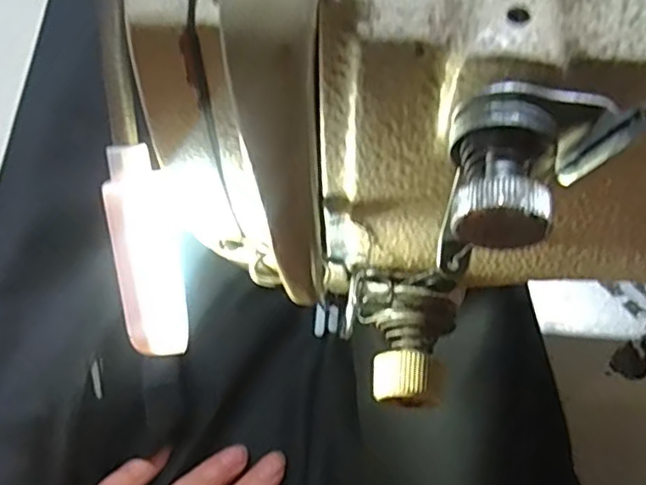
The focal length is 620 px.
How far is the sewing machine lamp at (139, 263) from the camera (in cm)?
15.3
